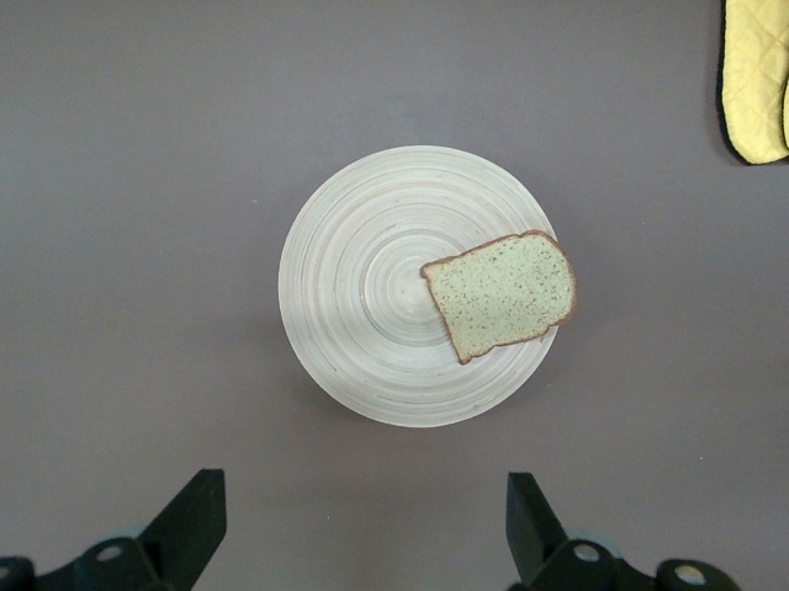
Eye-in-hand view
Q1. To get the tool pointing straight at the plate located at [412, 206], which way do I go and by how much?
(A) left 2.4 centimeters, down 13.2 centimeters (B) right 2.4 centimeters, down 13.2 centimeters (C) left 2.4 centimeters, up 13.2 centimeters (D) right 2.4 centimeters, up 13.2 centimeters
A1. D

Q2. Distance, please: fingertips to the bread located at [499, 294].
(A) 19.8 centimeters (B) 35.6 centimeters
A2. B

Q3. Along the gripper's pointing direction, would the plate located at [412, 206] lie beyond a 10 centimeters advance?
(A) No (B) Yes
A3. B

